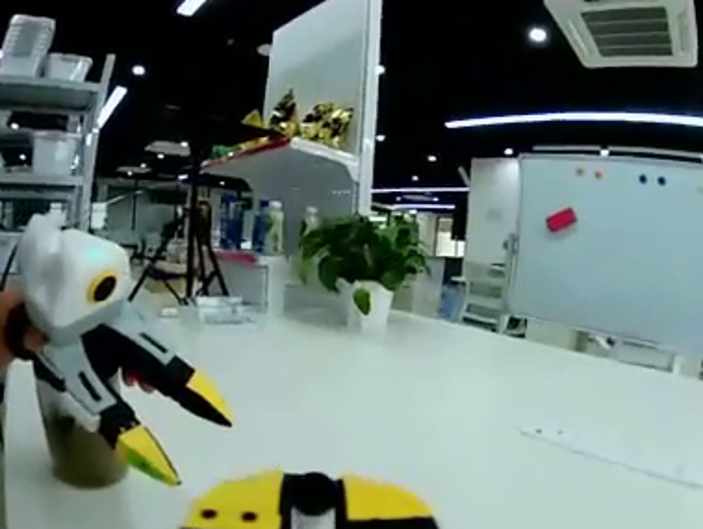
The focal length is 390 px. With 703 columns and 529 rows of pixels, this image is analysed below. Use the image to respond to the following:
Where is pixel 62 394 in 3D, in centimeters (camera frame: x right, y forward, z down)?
(-20.1, 20.6, 8.9)

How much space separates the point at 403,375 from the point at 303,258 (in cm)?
51.2

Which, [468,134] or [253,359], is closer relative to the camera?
[253,359]

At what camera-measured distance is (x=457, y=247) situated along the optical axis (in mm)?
5289

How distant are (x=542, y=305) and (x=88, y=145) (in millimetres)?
2372

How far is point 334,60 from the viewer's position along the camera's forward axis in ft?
4.676

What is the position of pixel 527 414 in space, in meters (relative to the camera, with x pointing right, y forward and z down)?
(0.276, 0.526, 0.225)

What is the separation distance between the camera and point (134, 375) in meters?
0.275

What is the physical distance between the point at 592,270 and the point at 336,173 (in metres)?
0.956

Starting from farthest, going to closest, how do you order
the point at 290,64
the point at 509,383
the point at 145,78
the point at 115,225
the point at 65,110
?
the point at 115,225, the point at 145,78, the point at 65,110, the point at 290,64, the point at 509,383

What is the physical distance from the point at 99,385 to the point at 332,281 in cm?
82.8

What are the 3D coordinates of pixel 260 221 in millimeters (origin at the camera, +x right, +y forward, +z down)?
(-310, 1310, -149)

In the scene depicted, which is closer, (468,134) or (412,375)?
(412,375)

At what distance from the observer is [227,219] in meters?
1.414

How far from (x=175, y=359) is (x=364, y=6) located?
1521 millimetres

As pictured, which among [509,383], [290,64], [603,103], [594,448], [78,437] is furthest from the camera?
[603,103]

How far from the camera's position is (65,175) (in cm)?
169.6

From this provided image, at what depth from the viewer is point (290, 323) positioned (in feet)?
3.359

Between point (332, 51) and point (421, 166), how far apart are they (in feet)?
14.169

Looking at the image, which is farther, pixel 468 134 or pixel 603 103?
pixel 468 134

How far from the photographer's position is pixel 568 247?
119.5 cm

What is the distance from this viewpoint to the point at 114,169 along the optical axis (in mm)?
4875

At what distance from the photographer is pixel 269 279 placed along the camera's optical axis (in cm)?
113.6
